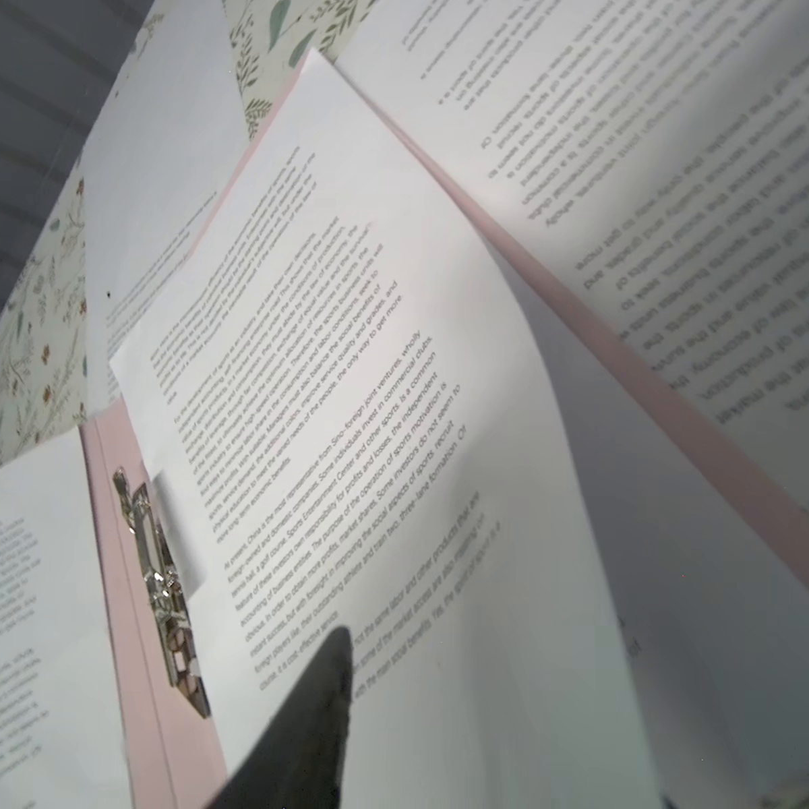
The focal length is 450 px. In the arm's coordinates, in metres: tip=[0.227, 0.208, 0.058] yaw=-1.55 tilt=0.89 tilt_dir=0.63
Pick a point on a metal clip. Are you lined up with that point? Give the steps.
Metal clip: at (138, 512)
Where the gripper would land if lowered straight down: (523, 613)
Offset right in the image ≈ -0.224 m
Offset up in the image ≈ 0.025 m
Image right, in the arm's axes = (cos(yaw), sin(yaw)) = (cos(-1.55), sin(-1.55)) = (0.021, -1.000)
Image up, in the arm's axes = (-sin(yaw), cos(yaw)) = (1.000, 0.021)
Move = offset right × image right + offset up × image up = -0.224 × (0.021, -1.000) + 0.025 × (1.000, 0.021) = (0.020, 0.225) m
New position = tip + move = (0.227, 0.208) + (0.020, 0.225) = (0.247, 0.433) m
Length of the move = √(0.020² + 0.225²) = 0.226 m
Lined up (within 0.02 m)? 0.226 ≥ 0.02, so no
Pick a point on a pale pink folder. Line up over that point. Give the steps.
Pale pink folder: at (174, 748)
Where the gripper would land if lowered straight down: (523, 613)
Offset right in the image ≈ -0.171 m
Offset up in the image ≈ -0.071 m
Image right, in the arm's axes = (cos(yaw), sin(yaw)) = (cos(-1.55), sin(-1.55)) = (0.021, -1.000)
Image up, in the arm's axes = (-sin(yaw), cos(yaw)) = (1.000, 0.021)
Move = offset right × image right + offset up × image up = -0.171 × (0.021, -1.000) + (-0.071) × (1.000, 0.021) = (-0.075, 0.170) m
New position = tip + move = (0.227, 0.208) + (-0.075, 0.170) = (0.152, 0.378) m
Length of the move = √((-0.075)² + 0.170²) = 0.186 m
Lined up before moving (within 0.02 m)? 0.186 ≥ 0.02, so no
